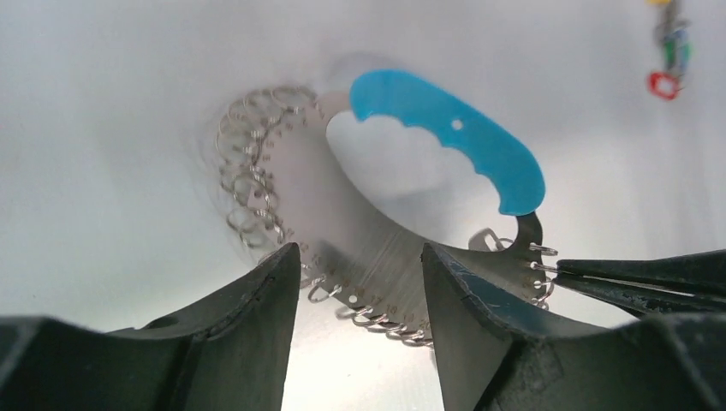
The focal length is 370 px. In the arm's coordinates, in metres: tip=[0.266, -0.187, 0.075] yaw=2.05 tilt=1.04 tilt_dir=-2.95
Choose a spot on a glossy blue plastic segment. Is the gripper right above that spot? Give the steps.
Glossy blue plastic segment: at (389, 93)
Going straight down, the gripper lands at: (309, 248)
Offset right in the picture ≈ 0.047 m
Offset up in the picture ≈ 0.095 m
Picture right, in the arm's axes = (cos(yaw), sin(yaw)) = (cos(2.05), sin(2.05)) = (-0.461, 0.887)
Picture up, in the arm's axes = (-sin(yaw), cos(yaw)) = (-0.887, -0.461)
Move = offset right · picture right + offset up · picture up = 0.047 · (-0.461, 0.887) + 0.095 · (-0.887, -0.461) = (-0.106, -0.002) m
Goal = tip + move = (0.266, -0.187) + (-0.106, -0.002) = (0.160, -0.189) m
Distance to move = √((-0.106)² + (-0.002)²) = 0.106 m
Lined up (within 0.02 m)? 0.106 ≥ 0.02, so no
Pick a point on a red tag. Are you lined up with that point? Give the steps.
Red tag: at (663, 87)
Going straight down, the gripper lands at: (309, 248)
Offset right in the picture ≈ 0.393 m
Offset up in the picture ≈ 0.169 m
Picture right, in the arm's axes = (cos(yaw), sin(yaw)) = (cos(2.05), sin(2.05)) = (-0.461, 0.887)
Picture up, in the arm's axes = (-sin(yaw), cos(yaw)) = (-0.887, -0.461)
Move = offset right · picture right + offset up · picture up = 0.393 · (-0.461, 0.887) + 0.169 · (-0.887, -0.461) = (-0.331, 0.271) m
Goal = tip + move = (0.266, -0.187) + (-0.331, 0.271) = (-0.065, 0.084) m
Distance to move = √((-0.331)² + 0.271²) = 0.428 m
Lined up (within 0.02 m)? 0.428 ≥ 0.02, so no
